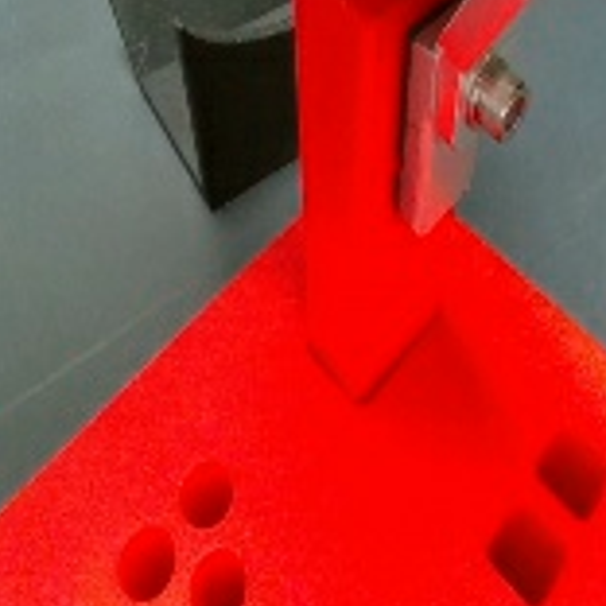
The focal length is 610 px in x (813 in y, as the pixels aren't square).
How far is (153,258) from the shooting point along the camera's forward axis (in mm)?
277

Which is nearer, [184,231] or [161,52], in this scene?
[184,231]

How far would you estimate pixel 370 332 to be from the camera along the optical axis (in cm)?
17.1

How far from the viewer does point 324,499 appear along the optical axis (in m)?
0.172

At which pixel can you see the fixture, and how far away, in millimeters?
[207,56], 244 millimeters

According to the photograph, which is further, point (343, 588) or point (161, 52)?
point (161, 52)

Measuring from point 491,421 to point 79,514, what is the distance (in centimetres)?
11.9

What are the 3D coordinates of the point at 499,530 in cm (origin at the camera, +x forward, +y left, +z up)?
(16.9, -5.6, -4.8)

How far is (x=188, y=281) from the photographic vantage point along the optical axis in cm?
27.0

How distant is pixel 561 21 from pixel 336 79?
281 mm

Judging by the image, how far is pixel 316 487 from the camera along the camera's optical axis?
17.4 cm

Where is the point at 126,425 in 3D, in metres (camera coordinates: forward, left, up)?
(0.185, 0.052, -0.027)

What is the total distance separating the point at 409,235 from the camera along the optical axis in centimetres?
16.3

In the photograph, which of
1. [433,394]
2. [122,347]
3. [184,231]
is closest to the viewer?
[433,394]

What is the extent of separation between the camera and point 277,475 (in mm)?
176

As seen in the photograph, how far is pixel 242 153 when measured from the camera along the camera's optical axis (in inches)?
11.11

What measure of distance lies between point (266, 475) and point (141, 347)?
100mm

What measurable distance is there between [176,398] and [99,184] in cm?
14.1

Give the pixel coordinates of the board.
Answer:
[378,561]
